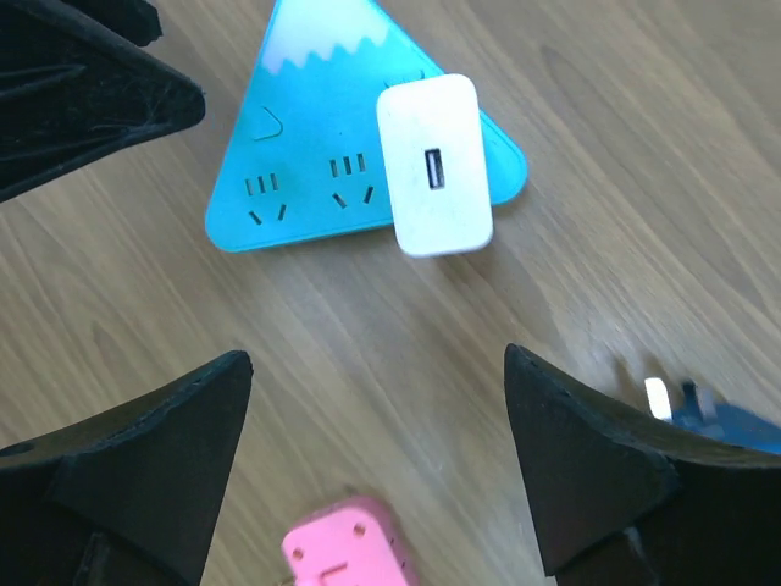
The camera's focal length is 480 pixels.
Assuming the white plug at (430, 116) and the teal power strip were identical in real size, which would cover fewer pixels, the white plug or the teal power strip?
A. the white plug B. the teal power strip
B
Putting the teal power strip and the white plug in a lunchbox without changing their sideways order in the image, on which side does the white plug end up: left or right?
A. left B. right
B
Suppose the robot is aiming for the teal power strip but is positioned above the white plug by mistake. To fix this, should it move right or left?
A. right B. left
B
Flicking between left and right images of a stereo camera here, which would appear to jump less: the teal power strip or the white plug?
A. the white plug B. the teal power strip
B
